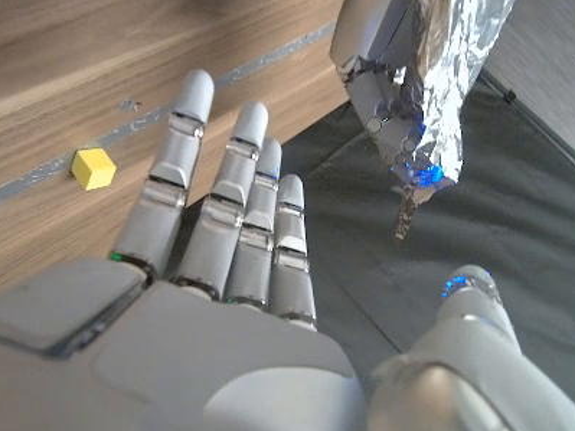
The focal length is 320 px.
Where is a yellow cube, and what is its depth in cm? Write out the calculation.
Location: (94, 169)
Edges: (76, 180), (108, 156)
Size in the image = sqrt((108 - 76)**2 + (180 - 156)**2) = 40 px
Physical size ~ 3.7 cm
Depth = focal length * physical size / size in the image = 320 * 3.7 / 40 = 29.6 cm
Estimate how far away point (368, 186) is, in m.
0.751
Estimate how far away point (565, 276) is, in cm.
77.2
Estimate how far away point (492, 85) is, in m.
0.964
